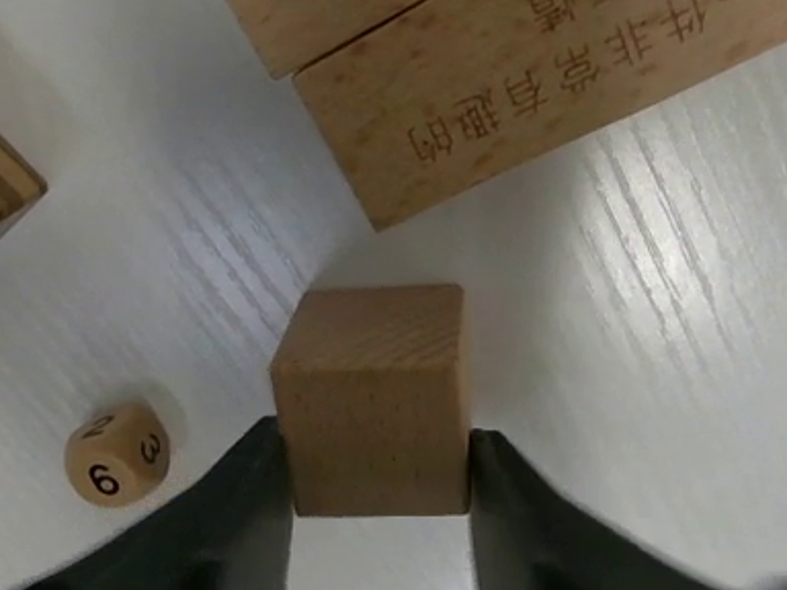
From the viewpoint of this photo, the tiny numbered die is 15.5 cm away.
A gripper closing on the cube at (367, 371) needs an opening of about 3.0 cm.
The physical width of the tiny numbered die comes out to 2.0 cm.
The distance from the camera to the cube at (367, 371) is 12.5 cm.
